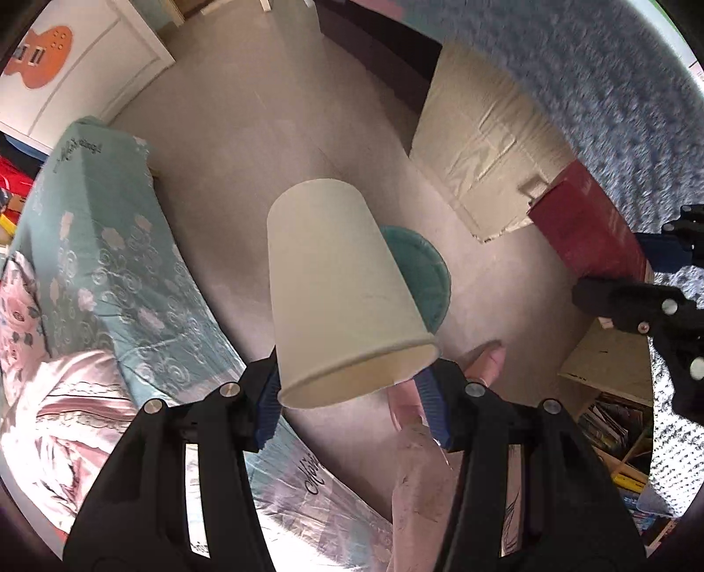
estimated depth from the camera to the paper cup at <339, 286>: 7.7 centimetres
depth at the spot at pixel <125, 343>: 32.7 centimetres
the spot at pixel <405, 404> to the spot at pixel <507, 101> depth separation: 36.9 centimetres
